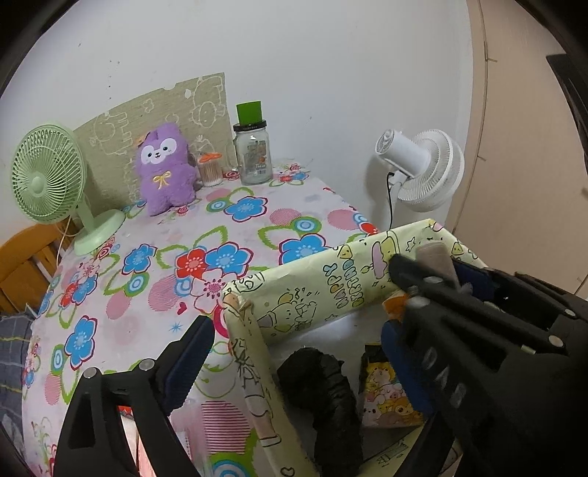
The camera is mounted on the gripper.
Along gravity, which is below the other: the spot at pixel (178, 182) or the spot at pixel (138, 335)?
The spot at pixel (138, 335)
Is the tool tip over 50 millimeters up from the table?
Yes
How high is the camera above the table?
About 206 millimeters
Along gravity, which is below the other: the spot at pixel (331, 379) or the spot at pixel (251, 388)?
The spot at pixel (331, 379)
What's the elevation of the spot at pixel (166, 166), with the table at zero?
About 94 millimeters
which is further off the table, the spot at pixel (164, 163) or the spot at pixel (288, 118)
The spot at pixel (288, 118)
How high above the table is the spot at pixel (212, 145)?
About 84 millimeters
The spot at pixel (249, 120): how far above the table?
About 149 millimeters
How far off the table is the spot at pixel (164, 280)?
About 0 millimeters
